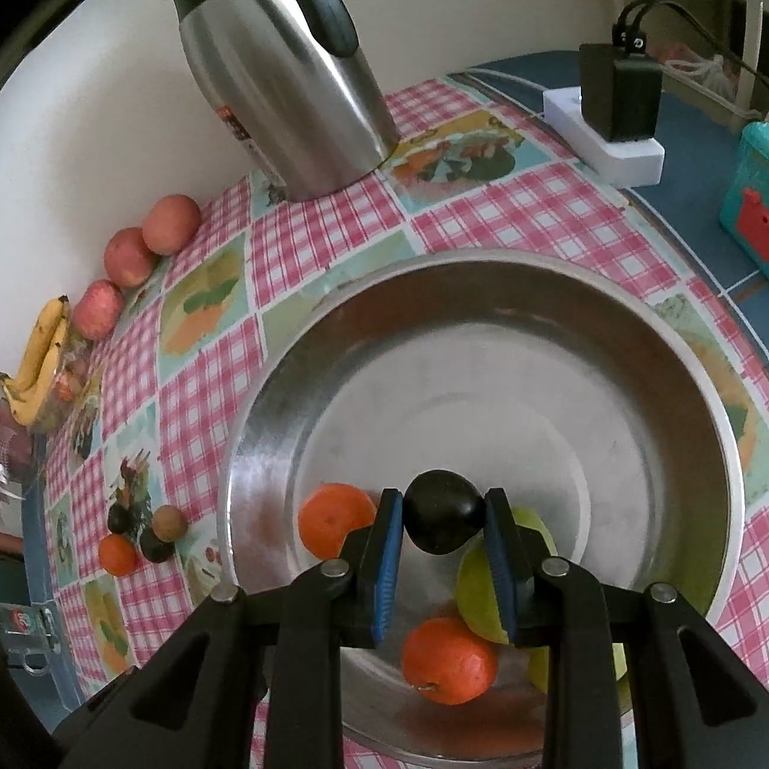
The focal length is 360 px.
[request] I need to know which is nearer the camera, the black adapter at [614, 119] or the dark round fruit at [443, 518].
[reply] the dark round fruit
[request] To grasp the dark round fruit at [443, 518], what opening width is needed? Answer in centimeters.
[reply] 2.7 centimeters
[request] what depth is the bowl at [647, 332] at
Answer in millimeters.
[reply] 128 millimeters
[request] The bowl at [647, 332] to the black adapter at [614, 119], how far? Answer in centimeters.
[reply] 14.6 centimeters
